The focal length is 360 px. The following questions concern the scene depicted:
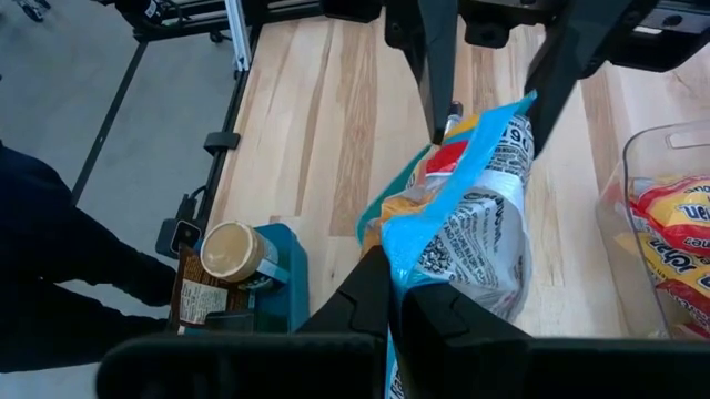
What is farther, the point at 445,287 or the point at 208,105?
the point at 208,105

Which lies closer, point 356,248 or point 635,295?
point 635,295

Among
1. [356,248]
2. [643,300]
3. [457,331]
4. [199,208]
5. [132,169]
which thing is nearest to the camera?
[457,331]

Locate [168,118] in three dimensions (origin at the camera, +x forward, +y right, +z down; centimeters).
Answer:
(185.8, -97.1, -42.9)

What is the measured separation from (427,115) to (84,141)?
235.6 cm

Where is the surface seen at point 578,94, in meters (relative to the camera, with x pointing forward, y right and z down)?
(0.451, 0.282, -0.134)

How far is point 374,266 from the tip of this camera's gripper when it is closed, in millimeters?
22

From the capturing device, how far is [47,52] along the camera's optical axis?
2.403m

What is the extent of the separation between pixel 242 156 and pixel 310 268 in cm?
21.5

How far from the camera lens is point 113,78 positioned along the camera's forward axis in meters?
2.123

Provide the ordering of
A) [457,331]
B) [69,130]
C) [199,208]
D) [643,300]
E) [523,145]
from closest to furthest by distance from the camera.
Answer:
1. [457,331]
2. [523,145]
3. [643,300]
4. [199,208]
5. [69,130]

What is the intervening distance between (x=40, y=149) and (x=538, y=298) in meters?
2.575

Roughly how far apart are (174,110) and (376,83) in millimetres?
1677

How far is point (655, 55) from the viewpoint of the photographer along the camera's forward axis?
0.178m

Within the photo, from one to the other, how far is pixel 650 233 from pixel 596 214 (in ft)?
0.297

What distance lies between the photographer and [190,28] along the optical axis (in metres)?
0.691

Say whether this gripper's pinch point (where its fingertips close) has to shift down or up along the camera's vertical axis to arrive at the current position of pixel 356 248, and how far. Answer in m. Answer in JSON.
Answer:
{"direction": "down", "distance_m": 0.041}

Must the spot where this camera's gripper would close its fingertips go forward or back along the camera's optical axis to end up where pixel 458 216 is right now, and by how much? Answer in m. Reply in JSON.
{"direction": "back", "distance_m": 0.017}

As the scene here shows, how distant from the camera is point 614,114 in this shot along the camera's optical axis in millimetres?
429

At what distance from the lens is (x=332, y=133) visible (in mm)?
522

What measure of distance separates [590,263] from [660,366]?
0.402 metres

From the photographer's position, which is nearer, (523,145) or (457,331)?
(457,331)

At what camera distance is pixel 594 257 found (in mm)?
372

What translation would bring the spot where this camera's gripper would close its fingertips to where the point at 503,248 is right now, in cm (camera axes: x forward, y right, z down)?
(-1.1, 3.0, -0.5)

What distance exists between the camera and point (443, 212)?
0.295 feet

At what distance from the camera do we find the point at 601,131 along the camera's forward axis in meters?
0.424

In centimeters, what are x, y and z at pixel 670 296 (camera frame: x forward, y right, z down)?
(33.9, 30.0, 9.1)
